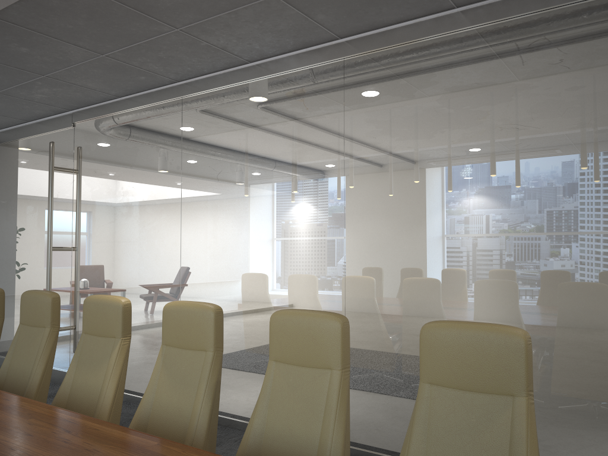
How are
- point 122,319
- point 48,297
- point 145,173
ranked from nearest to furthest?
point 122,319
point 48,297
point 145,173

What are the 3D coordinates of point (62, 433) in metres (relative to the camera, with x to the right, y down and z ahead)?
(-1.06, 0.90, 2.30)

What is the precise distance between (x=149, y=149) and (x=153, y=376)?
11.5 ft

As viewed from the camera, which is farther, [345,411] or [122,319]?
[122,319]

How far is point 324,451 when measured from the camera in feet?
7.50

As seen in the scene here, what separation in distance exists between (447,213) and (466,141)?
55cm

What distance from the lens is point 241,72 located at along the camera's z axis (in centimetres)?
514

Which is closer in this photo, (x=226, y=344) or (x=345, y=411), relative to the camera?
(x=345, y=411)

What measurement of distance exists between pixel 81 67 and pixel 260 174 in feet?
6.84

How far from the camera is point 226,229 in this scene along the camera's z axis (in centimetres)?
521

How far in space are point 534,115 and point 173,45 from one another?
3.03 metres

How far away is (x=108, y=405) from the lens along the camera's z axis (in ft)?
10.3

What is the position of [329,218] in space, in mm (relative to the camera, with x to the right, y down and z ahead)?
(218, -79, 4541)

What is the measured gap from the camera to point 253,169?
16.5 ft

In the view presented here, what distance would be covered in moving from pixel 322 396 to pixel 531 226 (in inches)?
81.4

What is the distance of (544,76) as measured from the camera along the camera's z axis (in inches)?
142

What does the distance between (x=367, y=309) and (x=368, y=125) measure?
1.52m

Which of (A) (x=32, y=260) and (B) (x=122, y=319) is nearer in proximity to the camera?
(B) (x=122, y=319)

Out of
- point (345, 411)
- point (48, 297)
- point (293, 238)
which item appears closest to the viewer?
point (345, 411)

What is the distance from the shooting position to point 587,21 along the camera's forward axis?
11.4 feet

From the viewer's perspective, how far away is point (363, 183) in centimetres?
437

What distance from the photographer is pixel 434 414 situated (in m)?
2.10

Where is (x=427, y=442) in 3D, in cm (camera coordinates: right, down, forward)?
(49, 85, 208)
